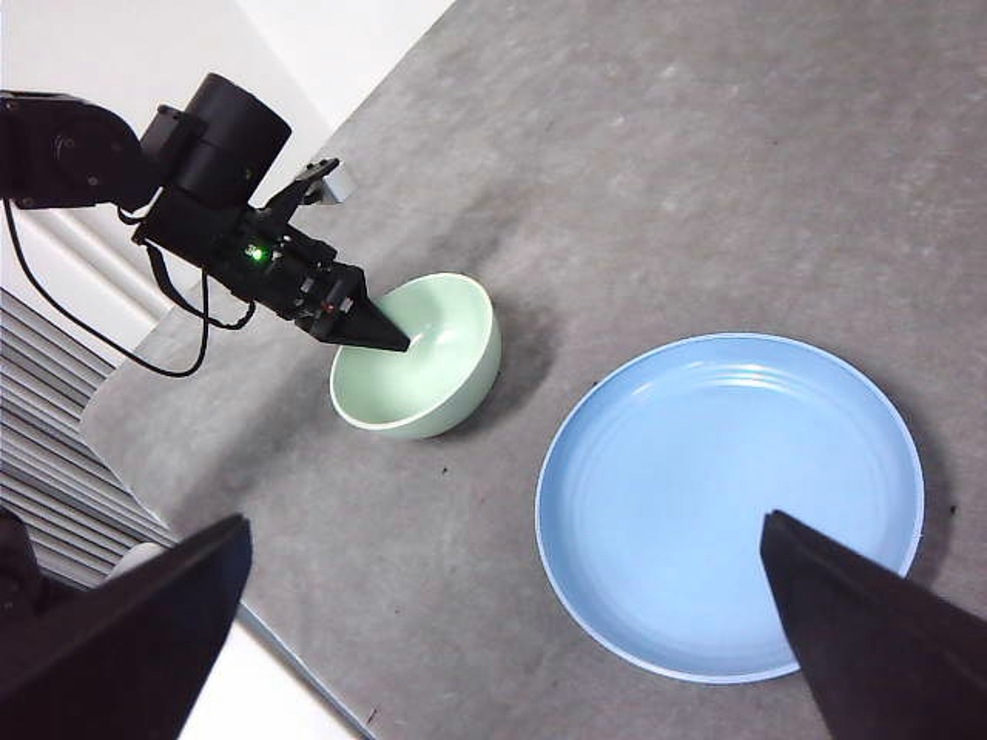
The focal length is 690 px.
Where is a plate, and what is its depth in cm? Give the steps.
Position in the image: (733, 501)
Endpoints: (582, 627), (867, 378)
Apparent size = √((867 − 582)² + (627 − 378)²) = 378 px
Actual size ≈ 19.5 cm
Distance from the camera = focal length × actual size / apparent size = 690 × 19.5 / 378 = 35.6 cm
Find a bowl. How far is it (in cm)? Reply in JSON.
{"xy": [423, 363], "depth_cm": 54.5}
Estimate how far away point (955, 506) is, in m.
0.337
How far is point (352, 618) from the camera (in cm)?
44.7
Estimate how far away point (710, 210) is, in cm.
51.8
